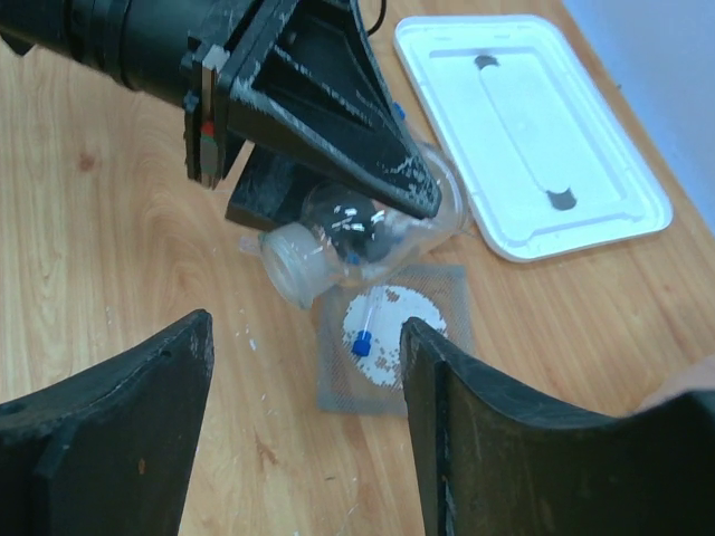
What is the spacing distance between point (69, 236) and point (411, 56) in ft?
1.230

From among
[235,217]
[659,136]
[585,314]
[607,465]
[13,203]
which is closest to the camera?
[607,465]

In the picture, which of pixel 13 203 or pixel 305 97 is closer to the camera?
pixel 305 97

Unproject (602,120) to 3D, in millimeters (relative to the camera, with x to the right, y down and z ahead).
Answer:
(267, -162, 539)

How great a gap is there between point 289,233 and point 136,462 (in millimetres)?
102

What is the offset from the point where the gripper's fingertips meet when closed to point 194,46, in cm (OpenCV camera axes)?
(-3.8, -9.1, 0.7)

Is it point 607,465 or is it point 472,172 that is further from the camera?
point 472,172

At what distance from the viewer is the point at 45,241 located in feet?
1.085

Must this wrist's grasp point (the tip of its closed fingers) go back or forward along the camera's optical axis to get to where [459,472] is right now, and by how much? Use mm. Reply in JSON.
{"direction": "back", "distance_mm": 62}

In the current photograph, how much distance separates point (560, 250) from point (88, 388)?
42.5 cm

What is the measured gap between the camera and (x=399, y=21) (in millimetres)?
539

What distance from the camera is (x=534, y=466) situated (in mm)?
57

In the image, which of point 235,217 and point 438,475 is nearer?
point 438,475

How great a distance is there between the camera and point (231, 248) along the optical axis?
36.9cm

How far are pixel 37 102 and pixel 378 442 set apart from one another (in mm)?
384

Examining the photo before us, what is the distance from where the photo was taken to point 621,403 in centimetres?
40.6

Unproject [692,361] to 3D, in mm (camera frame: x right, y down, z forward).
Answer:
(297, 83, 444)

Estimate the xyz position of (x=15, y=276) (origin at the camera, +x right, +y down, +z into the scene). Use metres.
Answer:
(-0.238, 0.006, 0.315)

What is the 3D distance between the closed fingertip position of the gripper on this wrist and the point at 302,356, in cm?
20.7

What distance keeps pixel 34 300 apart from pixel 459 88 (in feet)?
1.440

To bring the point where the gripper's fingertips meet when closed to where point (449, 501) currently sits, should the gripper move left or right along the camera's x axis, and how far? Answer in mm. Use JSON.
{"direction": "right", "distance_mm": 34}

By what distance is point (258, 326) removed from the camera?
34.9 cm

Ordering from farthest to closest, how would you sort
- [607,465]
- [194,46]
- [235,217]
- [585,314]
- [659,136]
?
[659,136], [585,314], [235,217], [194,46], [607,465]

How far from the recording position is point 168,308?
1.102ft

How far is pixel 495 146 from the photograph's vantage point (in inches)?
19.26

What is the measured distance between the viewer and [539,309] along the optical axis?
0.424 meters

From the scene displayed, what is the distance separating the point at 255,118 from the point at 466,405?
0.114m
